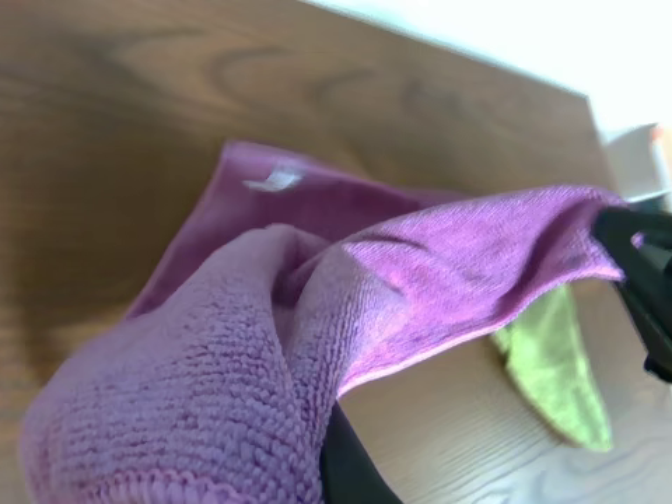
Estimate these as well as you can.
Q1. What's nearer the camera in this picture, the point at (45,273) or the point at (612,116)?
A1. point at (45,273)

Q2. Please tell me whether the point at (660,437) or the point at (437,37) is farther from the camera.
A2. point at (660,437)

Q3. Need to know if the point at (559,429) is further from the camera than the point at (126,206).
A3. Yes

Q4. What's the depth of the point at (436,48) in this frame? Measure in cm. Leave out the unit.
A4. 60.1

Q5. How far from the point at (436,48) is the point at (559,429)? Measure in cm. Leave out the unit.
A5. 51.0

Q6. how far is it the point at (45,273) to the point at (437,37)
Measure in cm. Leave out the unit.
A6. 55.3

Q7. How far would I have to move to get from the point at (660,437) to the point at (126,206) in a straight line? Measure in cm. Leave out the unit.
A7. 89.8

